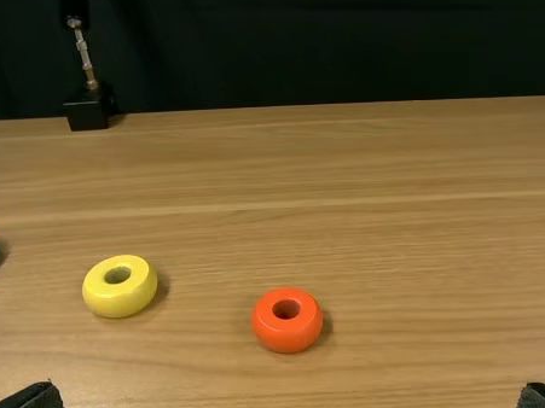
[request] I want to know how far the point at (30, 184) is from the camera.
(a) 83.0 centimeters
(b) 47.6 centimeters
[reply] (b) 47.6 centimeters
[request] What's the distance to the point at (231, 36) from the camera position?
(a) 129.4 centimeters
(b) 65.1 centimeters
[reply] (b) 65.1 centimeters
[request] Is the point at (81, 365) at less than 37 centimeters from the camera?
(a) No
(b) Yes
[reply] (b) Yes
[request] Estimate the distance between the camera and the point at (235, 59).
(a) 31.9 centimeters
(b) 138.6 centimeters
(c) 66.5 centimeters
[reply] (c) 66.5 centimeters
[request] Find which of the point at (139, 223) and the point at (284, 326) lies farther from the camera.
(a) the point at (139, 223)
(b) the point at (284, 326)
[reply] (a) the point at (139, 223)
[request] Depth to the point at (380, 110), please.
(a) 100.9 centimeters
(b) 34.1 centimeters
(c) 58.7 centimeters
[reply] (c) 58.7 centimeters
